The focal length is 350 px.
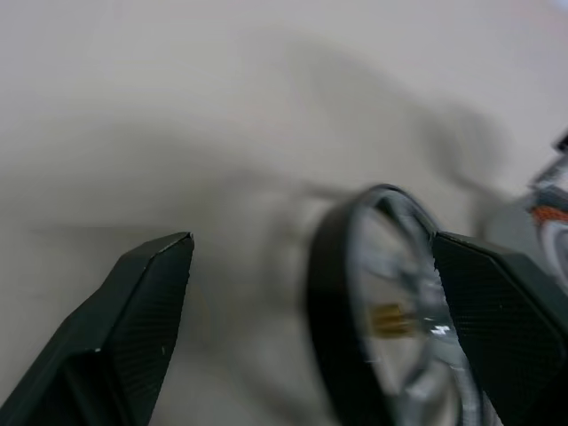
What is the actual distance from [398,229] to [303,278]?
0.049 m

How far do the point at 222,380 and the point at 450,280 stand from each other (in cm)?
6.4

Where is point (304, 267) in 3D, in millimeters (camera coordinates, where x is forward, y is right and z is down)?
(123, 7, 19)

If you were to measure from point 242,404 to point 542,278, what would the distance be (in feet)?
0.241

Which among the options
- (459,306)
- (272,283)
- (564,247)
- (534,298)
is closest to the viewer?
(534,298)

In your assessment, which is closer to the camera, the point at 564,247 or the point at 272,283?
the point at 272,283

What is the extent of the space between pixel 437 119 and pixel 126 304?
0.216 m

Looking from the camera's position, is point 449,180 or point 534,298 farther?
point 449,180

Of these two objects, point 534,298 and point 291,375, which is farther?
point 291,375

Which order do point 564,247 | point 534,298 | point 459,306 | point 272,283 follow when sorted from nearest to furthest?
point 534,298 < point 459,306 < point 272,283 < point 564,247

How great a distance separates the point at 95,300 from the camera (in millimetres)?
63

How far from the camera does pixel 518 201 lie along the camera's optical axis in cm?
18.4

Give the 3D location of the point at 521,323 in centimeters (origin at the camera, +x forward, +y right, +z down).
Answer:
(6.4, 4.4, 2.0)

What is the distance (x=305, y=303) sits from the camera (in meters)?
0.112

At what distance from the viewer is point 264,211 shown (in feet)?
0.416

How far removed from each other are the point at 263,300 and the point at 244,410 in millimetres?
31

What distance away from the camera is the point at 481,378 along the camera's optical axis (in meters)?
0.075

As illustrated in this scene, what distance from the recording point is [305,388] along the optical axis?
0.100 m

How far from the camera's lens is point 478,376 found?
0.076 m

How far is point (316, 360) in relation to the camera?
0.105 m

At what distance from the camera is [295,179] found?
142 millimetres

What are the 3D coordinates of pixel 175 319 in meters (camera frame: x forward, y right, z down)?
(0.082, -0.025, 0.025)

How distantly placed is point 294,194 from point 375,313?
0.174 ft
